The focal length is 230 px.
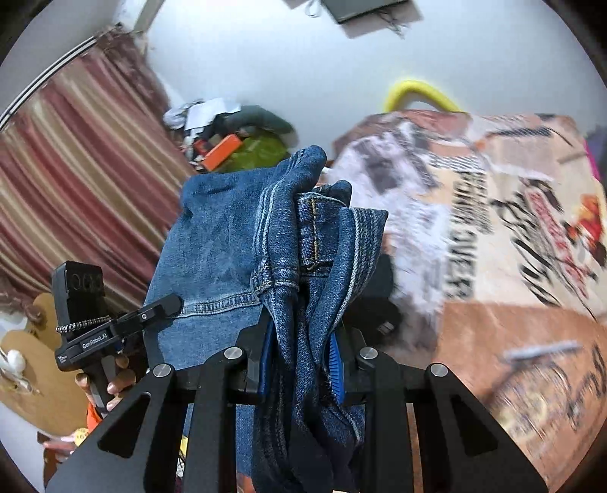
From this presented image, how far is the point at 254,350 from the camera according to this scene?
3.07 inches

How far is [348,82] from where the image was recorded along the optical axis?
3.383 feet

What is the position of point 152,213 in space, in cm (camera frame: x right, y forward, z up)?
(-102.8, 144.6, 27.2)

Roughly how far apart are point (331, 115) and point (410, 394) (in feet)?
4.989

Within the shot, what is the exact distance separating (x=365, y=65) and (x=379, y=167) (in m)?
0.902

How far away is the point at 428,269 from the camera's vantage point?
0.300 meters

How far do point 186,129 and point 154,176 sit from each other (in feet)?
1.398

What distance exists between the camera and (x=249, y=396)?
0.203 ft

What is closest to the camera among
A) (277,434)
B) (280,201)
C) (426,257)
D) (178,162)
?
(277,434)

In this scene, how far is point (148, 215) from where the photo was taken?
140.8cm

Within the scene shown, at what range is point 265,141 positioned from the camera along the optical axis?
1.497 meters

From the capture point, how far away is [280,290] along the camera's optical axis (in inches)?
3.70

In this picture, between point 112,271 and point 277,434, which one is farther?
point 112,271

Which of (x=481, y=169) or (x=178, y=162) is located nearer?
(x=481, y=169)

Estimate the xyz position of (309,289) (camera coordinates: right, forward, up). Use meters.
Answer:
(0.006, 0.099, -0.016)

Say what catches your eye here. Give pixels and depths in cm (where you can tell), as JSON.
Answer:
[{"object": "striped curtain", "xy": [76, 152]}, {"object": "printed bedspread", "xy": [493, 235], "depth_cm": 24.9}]

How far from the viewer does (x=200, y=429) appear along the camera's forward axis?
4.3 centimetres

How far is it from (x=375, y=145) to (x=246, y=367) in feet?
1.834
